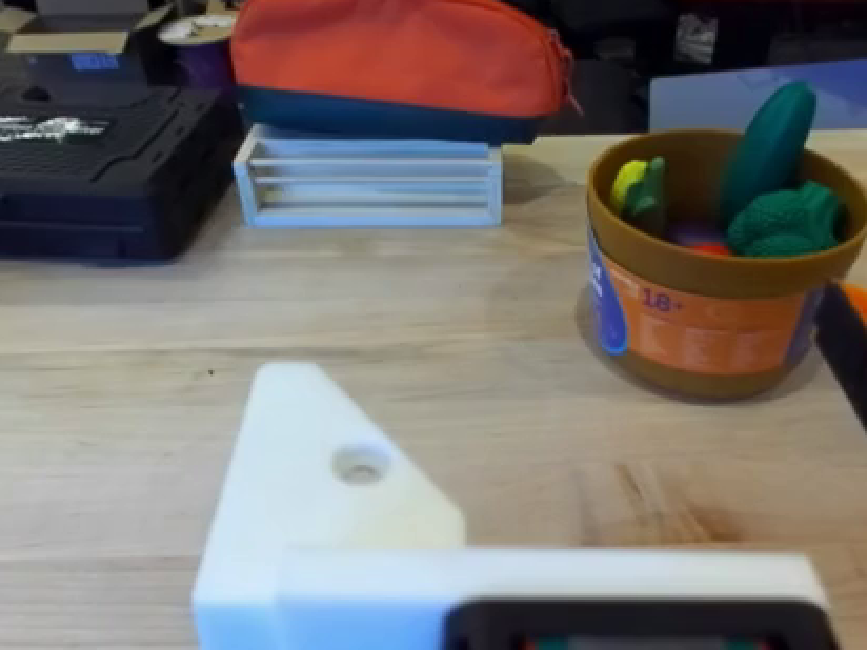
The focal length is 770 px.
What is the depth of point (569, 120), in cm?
162.3
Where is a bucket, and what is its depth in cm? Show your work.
Location: (703, 316)
Edge pixels: (592, 265), (851, 265)
Span in the image = 851 − 592 = 259 px
Actual span ≈ 12.0 cm
Distance = focal length × actual span / span in the image = 770 × 12.0 / 259 = 35.7 cm
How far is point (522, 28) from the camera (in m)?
0.506
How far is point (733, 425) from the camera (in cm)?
39.1
